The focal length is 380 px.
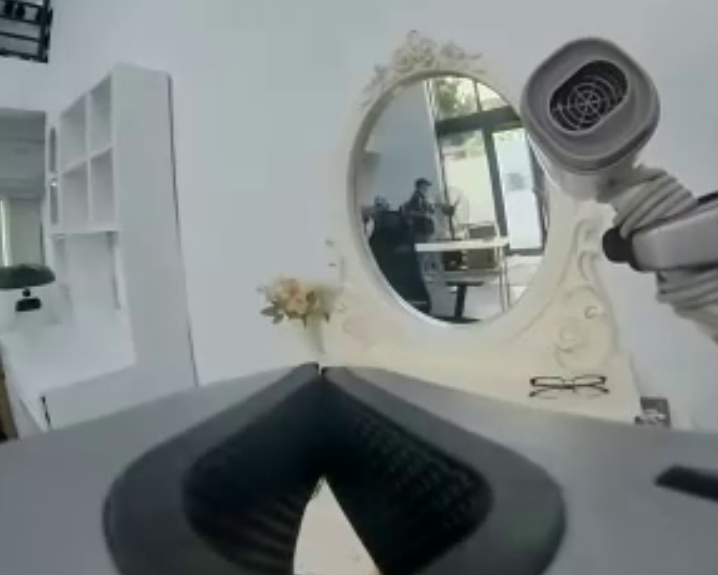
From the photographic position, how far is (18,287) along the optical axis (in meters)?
1.770

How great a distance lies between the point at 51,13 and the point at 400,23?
137.76 inches

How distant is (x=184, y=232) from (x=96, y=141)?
541 mm

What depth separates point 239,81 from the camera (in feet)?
3.418

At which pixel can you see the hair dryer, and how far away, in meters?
(591, 106), 0.164 meters

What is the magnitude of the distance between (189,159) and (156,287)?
0.496 m

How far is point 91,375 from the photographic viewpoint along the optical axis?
1.127m

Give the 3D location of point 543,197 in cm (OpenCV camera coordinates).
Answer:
(36.3, -16.1, 69.9)

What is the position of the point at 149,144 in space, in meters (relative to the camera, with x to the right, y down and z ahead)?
(-0.791, -0.512, 1.217)

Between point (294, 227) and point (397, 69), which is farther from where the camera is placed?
point (294, 227)

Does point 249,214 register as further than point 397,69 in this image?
Yes

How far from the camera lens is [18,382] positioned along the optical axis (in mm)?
1138

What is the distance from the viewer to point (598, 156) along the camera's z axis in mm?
166

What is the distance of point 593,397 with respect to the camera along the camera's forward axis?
2.201 feet

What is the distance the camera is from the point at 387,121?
0.828 metres

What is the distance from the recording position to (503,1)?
0.639m

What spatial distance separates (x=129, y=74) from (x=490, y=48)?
127.0 cm

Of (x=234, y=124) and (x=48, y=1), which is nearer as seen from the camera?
(x=234, y=124)
